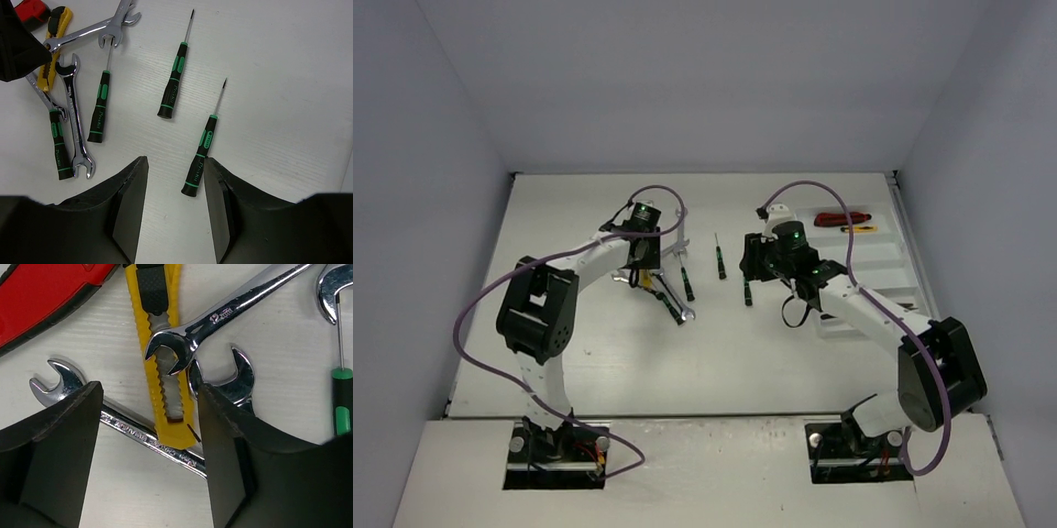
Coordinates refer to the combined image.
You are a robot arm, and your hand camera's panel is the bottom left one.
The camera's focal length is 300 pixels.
fingertips → the yellow cutter @ [161, 320] (centimetres):
4
